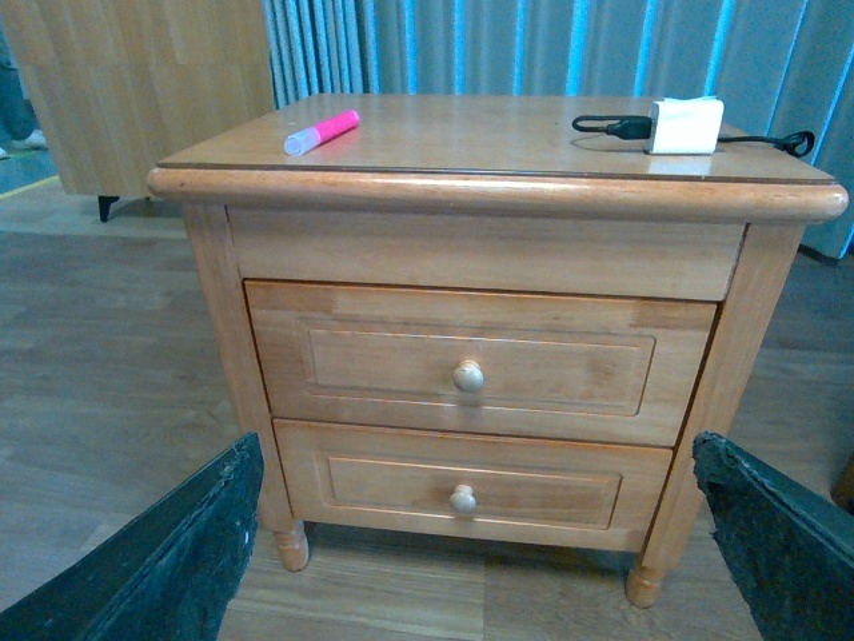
hand-frame displacement to the white charger block (cm; use signs: + is right and down and forward) ... +18.6, -0.2, +34.5
the pink marker left-right relation to gripper ... left
the round knob located at column 467, row 374 camera distance (cm) ... 43.6
